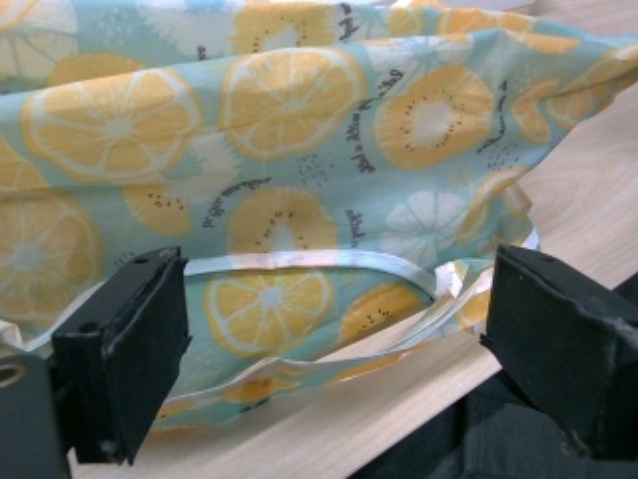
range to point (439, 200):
19 cm
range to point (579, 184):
28 cm
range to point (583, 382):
7 cm
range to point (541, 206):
26 cm
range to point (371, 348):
19 cm
